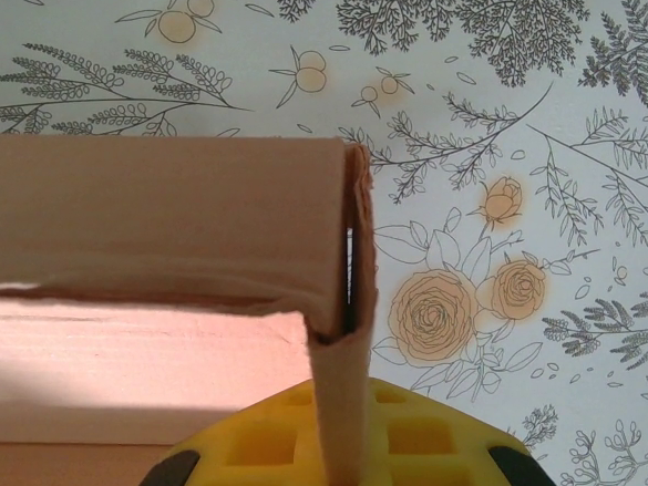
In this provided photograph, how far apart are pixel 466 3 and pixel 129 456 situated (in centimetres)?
20.6

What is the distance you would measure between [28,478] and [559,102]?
0.24 metres

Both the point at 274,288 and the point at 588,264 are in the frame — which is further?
the point at 588,264

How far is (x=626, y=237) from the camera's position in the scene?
19.5 centimetres

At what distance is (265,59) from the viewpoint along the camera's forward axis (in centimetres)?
15.2

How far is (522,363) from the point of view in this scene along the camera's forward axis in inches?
7.39

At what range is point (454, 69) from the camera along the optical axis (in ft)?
0.55

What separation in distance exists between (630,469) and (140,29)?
287 millimetres

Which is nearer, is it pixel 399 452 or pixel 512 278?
pixel 399 452

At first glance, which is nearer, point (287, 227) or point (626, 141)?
point (287, 227)

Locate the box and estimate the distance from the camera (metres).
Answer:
[146, 205], 0.066 metres

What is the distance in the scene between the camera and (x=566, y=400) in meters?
0.20

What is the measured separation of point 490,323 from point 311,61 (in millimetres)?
128

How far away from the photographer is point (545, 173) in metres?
0.18

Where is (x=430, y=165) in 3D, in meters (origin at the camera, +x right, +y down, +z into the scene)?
(0.042, -0.031, 0.170)

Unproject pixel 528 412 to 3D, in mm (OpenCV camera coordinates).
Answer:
(92, 76, 191)

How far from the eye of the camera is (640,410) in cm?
20.6

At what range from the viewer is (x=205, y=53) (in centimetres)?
14.8
